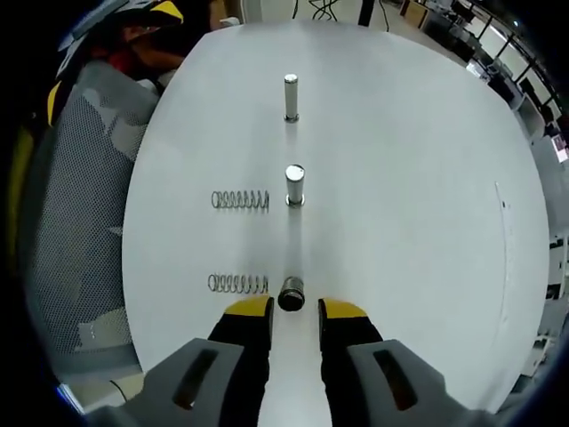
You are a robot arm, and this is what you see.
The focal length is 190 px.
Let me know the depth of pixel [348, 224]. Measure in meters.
0.163
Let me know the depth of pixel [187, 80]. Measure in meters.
0.216
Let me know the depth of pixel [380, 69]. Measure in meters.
0.213
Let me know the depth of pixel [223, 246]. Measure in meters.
0.161
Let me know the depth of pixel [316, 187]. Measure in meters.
0.171
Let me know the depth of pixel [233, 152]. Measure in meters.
0.180
